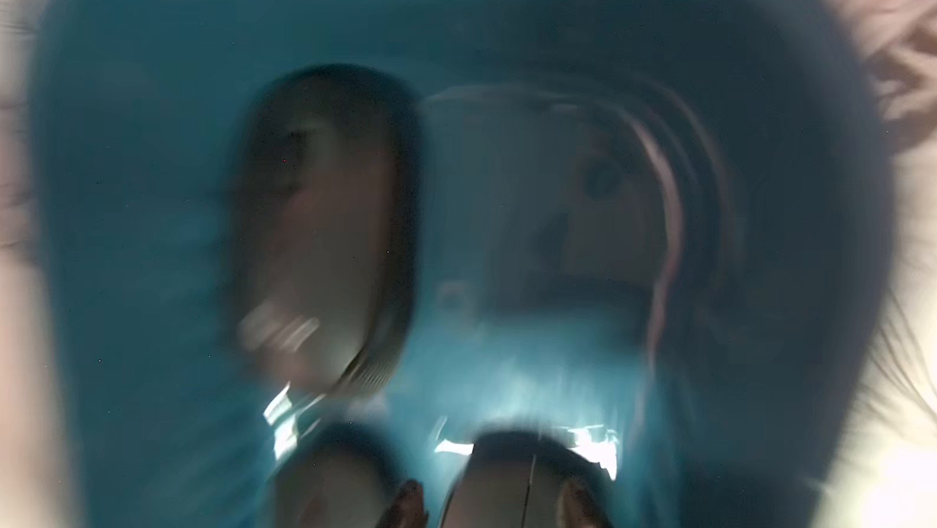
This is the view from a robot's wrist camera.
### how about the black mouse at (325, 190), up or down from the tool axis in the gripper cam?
Up

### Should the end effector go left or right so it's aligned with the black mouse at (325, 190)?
Left

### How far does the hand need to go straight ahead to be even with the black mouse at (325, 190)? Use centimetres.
Approx. 4.8 centimeters

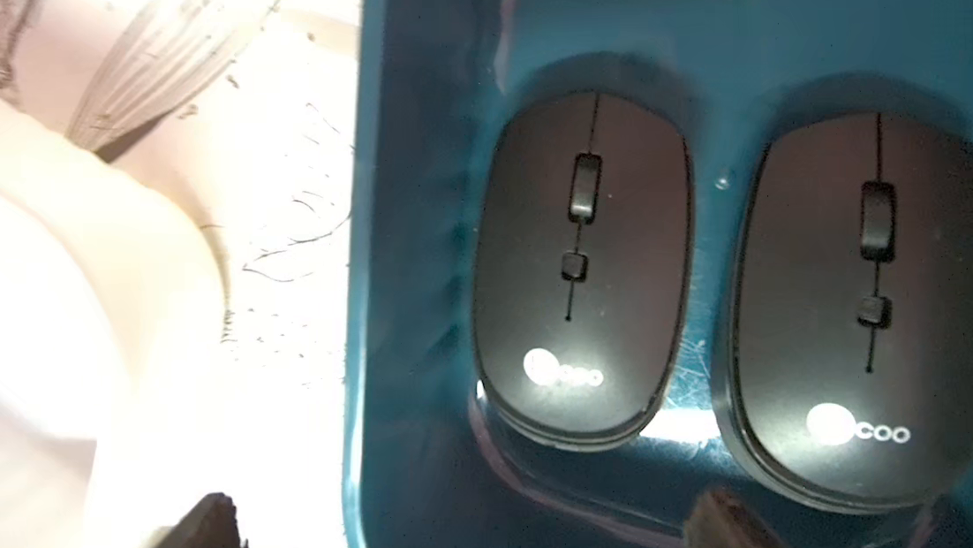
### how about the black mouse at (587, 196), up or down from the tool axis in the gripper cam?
Up

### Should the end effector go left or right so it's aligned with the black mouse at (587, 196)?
Right

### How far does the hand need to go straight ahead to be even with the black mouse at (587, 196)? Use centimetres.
Approx. 7.9 centimeters

